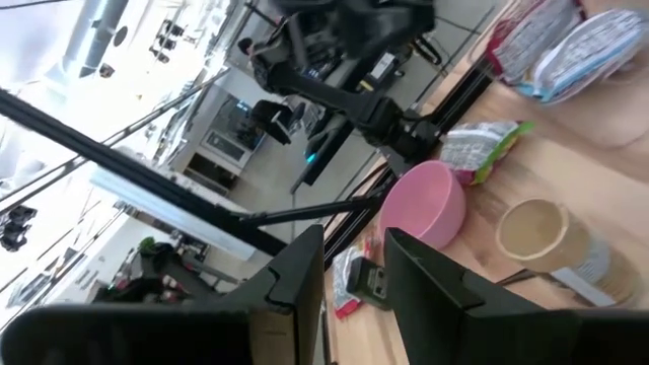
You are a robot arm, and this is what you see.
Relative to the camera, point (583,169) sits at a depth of thirty-seven centimetres.
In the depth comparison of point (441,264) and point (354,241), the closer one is point (441,264).
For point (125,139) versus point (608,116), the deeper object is point (125,139).
